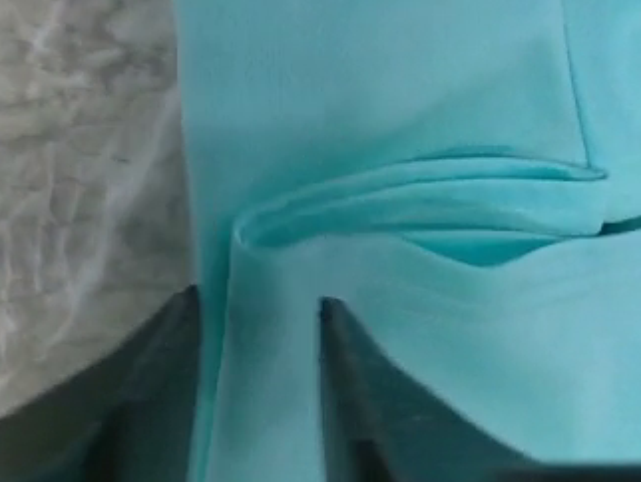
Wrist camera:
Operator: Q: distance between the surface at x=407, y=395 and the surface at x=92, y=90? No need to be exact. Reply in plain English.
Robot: The surface at x=407, y=395 and the surface at x=92, y=90 are 4 in apart.
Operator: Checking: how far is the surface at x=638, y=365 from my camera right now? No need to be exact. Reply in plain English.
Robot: From where the picture was taken, the surface at x=638, y=365 is about 9 in away.
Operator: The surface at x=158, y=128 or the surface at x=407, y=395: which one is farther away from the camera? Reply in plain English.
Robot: Between the surface at x=158, y=128 and the surface at x=407, y=395, the greater distance from the camera belongs to the surface at x=158, y=128.
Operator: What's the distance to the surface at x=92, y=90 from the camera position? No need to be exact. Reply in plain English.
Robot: The distance between the lens and the surface at x=92, y=90 is 7 in.
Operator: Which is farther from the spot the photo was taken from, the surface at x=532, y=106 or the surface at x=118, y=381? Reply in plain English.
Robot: Checking the surface at x=532, y=106 against the surface at x=118, y=381, the farther from the camera turns out to be the surface at x=532, y=106.
